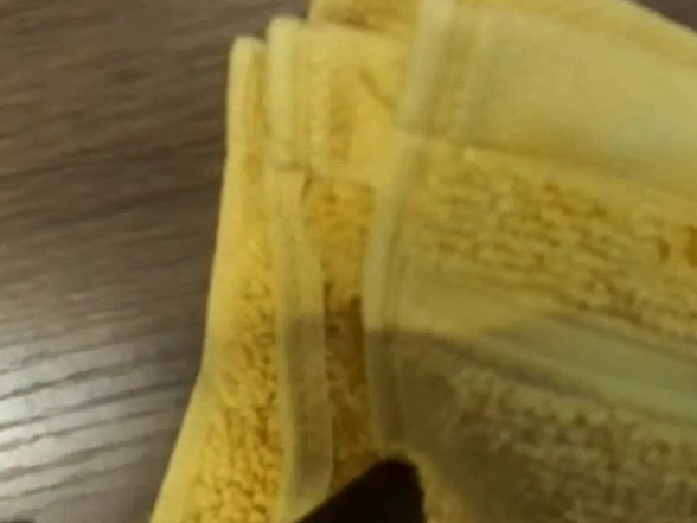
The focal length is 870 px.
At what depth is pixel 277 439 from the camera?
0.14m

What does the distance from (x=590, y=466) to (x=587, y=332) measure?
2.1 cm

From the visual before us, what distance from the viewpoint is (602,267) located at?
0.398ft

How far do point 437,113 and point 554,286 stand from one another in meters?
0.03

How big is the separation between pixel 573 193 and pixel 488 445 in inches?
1.59

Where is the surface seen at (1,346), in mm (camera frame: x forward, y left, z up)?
(155, 57, -15)

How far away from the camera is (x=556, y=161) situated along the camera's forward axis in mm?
122

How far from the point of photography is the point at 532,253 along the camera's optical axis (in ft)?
0.41

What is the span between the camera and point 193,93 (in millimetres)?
137

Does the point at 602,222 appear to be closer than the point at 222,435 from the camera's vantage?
Yes

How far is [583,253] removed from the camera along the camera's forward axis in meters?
0.12

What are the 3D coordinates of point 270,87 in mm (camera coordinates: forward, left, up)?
(130, 11, 25)

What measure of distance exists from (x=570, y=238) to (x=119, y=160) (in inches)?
2.76

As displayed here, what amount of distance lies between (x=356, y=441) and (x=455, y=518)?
0.02 m

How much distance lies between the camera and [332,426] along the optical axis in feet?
0.45

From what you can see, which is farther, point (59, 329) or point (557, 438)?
point (59, 329)

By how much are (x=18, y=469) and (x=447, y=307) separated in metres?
0.08

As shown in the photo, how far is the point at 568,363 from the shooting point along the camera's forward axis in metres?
0.13

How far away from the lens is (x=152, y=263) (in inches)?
5.69

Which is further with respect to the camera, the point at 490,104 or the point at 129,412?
the point at 129,412

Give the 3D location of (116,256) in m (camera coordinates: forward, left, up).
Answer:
(0.146, 0.036, 0.000)
